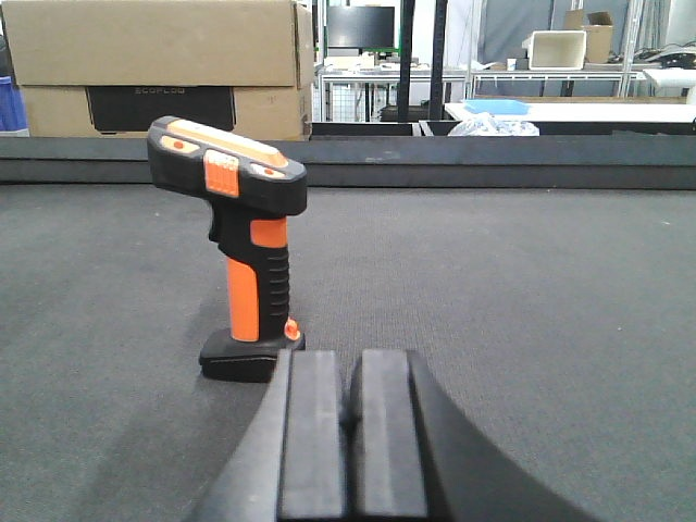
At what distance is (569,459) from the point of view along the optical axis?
0.329 m

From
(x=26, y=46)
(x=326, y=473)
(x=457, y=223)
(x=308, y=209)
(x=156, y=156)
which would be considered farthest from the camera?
(x=26, y=46)

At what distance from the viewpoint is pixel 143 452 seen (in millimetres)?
332

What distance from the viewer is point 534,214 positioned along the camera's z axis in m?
0.780

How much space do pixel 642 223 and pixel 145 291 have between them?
2.095ft

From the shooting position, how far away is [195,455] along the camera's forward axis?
330 mm

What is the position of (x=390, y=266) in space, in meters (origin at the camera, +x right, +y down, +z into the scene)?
(0.045, 0.026, 0.607)

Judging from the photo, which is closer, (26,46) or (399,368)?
(399,368)

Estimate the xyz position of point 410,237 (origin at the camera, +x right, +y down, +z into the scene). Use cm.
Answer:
(7.6, -0.8, 69.3)

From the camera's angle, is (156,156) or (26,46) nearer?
(156,156)

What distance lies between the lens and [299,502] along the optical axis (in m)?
0.075

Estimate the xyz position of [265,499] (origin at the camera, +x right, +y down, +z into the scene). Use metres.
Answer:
(-0.012, 0.035, 0.074)

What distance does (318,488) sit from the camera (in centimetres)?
7.7

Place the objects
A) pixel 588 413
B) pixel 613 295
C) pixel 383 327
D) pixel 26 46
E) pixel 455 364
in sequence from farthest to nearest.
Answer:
1. pixel 26 46
2. pixel 613 295
3. pixel 383 327
4. pixel 455 364
5. pixel 588 413

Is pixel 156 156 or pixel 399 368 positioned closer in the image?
pixel 399 368

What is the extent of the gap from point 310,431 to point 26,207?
0.874 m

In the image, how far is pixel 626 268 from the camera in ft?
1.971

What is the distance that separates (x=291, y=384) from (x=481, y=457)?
37 mm

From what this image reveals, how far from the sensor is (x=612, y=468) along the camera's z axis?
1.058 feet

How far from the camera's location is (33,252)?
2.103ft

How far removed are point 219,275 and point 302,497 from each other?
20.62 inches

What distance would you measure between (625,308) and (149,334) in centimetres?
43.3

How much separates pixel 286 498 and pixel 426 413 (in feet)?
0.095
